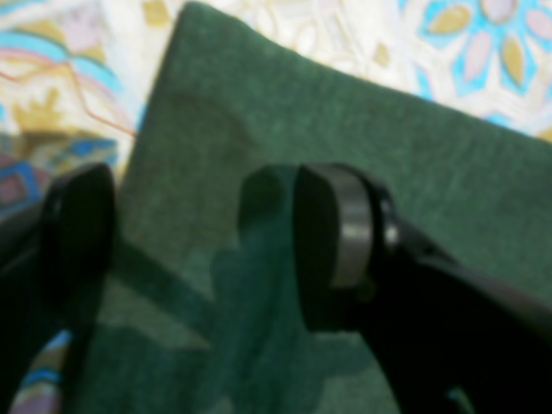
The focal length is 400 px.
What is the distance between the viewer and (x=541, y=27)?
168 mm

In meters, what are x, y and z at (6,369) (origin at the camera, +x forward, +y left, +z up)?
(0.067, 0.051, -0.031)

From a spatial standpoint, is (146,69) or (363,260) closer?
(363,260)

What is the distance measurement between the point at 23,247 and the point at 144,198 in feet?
0.17

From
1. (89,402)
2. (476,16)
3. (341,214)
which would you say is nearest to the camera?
(341,214)

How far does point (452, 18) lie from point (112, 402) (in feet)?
0.58

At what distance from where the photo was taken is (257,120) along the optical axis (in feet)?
0.43

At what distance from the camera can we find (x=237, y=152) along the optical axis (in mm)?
130

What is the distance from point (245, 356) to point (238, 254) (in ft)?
0.12

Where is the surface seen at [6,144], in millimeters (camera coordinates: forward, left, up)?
(107, 80, 19)

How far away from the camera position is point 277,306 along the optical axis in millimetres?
137

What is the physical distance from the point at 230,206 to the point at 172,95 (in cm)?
4.0

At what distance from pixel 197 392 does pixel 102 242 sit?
2.51 inches

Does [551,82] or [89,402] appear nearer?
[89,402]

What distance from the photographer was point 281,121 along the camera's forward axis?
0.14 meters

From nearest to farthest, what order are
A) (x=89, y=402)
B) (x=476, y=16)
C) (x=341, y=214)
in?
(x=341, y=214) → (x=89, y=402) → (x=476, y=16)

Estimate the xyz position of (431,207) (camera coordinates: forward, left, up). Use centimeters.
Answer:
(15.4, -5.6, 0.0)

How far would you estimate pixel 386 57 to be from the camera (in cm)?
14.7

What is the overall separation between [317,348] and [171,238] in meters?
0.07

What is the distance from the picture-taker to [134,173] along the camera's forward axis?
0.12 meters

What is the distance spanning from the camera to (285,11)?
134 millimetres

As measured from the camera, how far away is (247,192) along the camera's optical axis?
13.1cm
